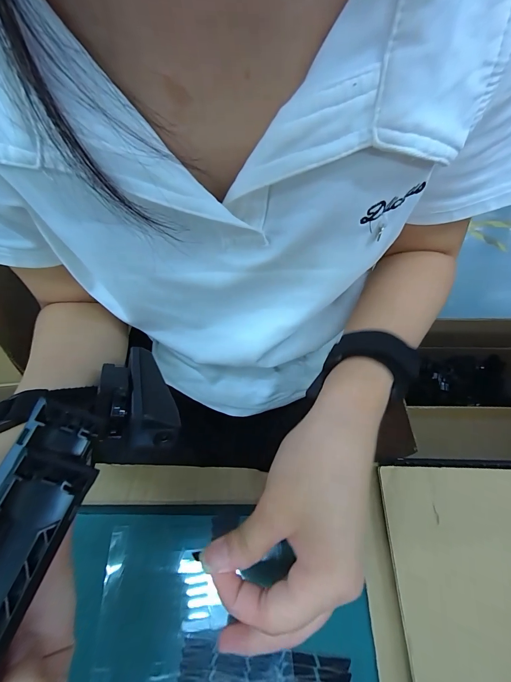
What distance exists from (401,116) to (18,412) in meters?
0.217

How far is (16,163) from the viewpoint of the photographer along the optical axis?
0.389 feet

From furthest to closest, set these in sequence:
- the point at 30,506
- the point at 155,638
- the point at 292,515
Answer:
1. the point at 155,638
2. the point at 292,515
3. the point at 30,506

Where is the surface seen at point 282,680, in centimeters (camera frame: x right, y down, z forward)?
(1.5, 19.2, 17.0)

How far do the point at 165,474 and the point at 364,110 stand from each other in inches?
9.62

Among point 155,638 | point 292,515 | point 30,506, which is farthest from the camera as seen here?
point 155,638

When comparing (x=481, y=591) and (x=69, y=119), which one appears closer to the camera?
(x=69, y=119)

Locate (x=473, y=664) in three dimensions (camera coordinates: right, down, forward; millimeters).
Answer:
(119, 177, 164)

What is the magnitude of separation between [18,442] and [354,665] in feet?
0.711

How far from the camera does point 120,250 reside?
163mm

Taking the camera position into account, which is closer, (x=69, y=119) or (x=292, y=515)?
(x=69, y=119)

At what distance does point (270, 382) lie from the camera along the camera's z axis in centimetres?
29.6

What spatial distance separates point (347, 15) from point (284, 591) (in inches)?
8.67

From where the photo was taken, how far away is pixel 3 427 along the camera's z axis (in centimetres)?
14.7

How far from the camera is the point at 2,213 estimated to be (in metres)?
0.167

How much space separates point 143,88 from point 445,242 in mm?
238

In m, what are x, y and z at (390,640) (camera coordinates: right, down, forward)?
(0.080, 0.176, 0.177)

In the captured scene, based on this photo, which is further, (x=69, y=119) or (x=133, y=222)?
(x=133, y=222)

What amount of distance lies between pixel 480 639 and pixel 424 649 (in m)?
0.034

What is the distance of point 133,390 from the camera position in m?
0.170

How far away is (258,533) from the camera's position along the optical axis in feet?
0.466

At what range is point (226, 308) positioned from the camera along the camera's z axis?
0.205 m

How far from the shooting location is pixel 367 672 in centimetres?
17.1
